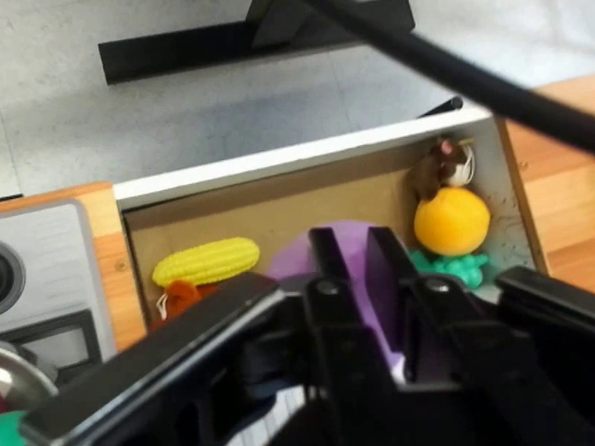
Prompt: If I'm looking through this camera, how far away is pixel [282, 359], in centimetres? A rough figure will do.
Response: 12 cm

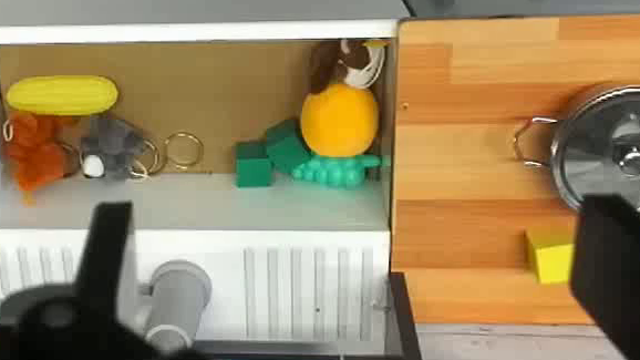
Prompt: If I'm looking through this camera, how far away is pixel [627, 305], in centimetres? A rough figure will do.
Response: 15 cm

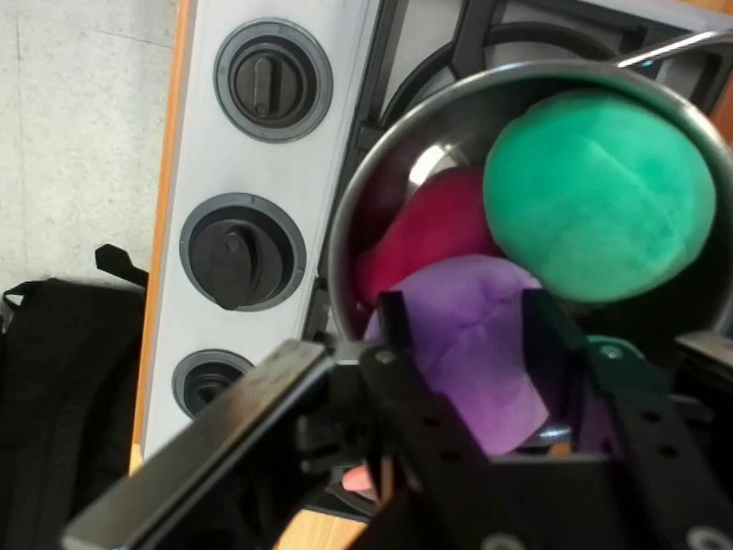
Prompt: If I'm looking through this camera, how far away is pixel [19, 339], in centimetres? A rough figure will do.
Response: 86 cm

